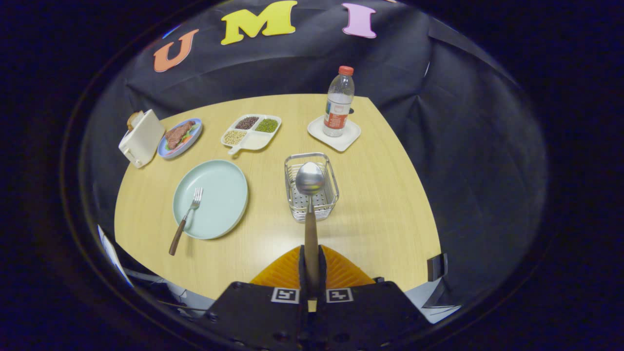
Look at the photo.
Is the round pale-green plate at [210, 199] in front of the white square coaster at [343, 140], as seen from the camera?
yep
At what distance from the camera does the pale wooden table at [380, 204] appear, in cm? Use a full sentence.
The z-distance from the camera to the pale wooden table at [380, 204] is 31.3 centimetres.
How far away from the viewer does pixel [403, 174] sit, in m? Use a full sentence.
The estimated depth of pixel [403, 174] from the camera is 0.365 metres.
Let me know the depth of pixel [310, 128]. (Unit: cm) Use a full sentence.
Measured from the camera, pixel [310, 128] is 44.1 centimetres away.
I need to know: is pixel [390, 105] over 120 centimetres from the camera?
nope
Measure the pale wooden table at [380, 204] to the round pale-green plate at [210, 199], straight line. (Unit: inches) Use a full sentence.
The distance separating the pale wooden table at [380, 204] and the round pale-green plate at [210, 199] is roughly 14.8 inches.
